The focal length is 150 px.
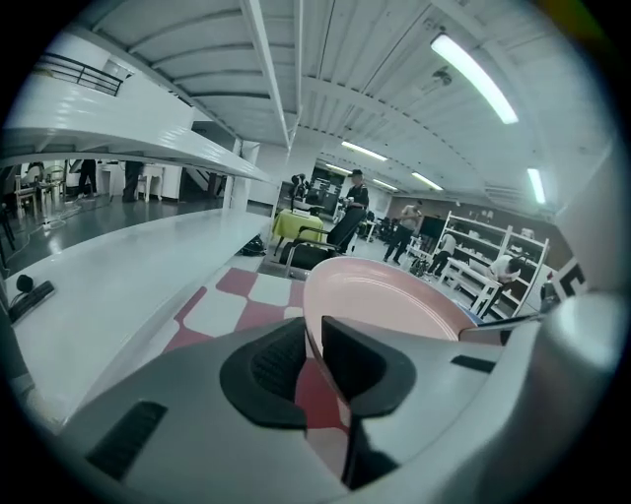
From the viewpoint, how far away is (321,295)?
149mm

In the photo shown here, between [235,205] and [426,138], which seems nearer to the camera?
[235,205]

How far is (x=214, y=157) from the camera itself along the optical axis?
312mm

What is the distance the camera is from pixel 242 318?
0.190 meters

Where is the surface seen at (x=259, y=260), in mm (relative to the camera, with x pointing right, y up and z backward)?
(-568, -148, -1531)

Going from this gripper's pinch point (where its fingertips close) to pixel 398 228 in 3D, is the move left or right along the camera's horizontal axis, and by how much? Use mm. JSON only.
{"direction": "right", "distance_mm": 2117}

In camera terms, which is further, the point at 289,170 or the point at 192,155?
the point at 289,170

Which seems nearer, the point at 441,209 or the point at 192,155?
the point at 192,155

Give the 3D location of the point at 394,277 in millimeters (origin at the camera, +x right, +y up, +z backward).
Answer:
(125, -47, -207)

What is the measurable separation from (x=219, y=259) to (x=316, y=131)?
4331mm

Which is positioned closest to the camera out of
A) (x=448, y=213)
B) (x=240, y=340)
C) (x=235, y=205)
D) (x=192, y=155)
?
(x=240, y=340)

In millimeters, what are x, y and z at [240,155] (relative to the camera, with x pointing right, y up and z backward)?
(-832, 1050, -1441)

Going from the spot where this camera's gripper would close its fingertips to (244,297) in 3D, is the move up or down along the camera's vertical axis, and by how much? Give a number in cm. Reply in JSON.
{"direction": "down", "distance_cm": 3.3}

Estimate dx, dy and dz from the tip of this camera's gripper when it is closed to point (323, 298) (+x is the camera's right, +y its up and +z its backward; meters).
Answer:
(0.003, -0.001, -0.038)

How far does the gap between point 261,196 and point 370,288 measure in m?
5.409

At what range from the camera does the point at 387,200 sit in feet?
18.433

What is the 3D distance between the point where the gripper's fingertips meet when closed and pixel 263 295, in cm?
17.3

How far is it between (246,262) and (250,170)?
1.027 m

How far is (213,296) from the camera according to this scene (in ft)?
0.680

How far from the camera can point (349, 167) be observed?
5.211 meters

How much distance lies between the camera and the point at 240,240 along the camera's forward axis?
0.798 metres

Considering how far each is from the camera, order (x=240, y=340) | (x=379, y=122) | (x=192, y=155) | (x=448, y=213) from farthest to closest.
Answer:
(x=448, y=213) > (x=379, y=122) > (x=192, y=155) > (x=240, y=340)

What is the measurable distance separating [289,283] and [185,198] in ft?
13.250

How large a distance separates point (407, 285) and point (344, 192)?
19.618 ft

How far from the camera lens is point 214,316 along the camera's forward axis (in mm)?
175

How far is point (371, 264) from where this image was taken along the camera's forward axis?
0.681ft

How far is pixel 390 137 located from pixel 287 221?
3.091m
